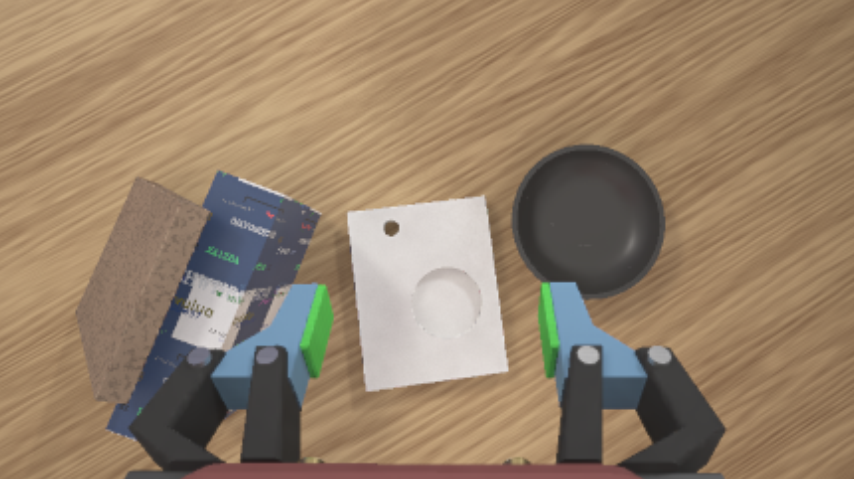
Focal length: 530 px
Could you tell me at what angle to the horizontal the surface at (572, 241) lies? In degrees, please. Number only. 0
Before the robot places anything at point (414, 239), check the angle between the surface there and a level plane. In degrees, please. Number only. 0
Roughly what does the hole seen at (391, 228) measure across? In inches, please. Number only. 0.4
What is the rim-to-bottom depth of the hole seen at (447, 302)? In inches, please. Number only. 0.2
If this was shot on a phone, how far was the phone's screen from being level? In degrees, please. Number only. 3
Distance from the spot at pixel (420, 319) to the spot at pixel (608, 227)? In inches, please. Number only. 4.7
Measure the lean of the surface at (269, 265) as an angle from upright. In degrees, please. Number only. 0
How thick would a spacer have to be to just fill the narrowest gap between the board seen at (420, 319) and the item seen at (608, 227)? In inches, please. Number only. 0.5
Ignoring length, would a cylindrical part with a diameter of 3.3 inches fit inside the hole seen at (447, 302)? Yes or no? no
